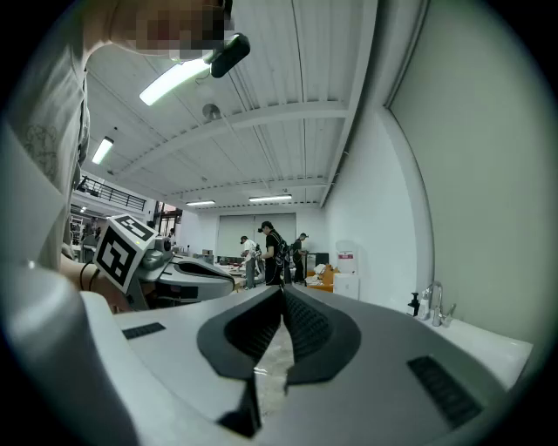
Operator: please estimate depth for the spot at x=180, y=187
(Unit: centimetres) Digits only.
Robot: 336.2
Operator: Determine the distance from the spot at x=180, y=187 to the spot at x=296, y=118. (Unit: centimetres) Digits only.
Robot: 386.4
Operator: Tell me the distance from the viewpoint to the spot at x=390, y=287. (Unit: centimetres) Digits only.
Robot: 86.1
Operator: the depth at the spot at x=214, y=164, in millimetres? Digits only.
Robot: 2480
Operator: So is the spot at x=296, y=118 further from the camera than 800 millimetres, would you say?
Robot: yep
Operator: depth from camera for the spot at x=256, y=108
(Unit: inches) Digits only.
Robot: 53.4
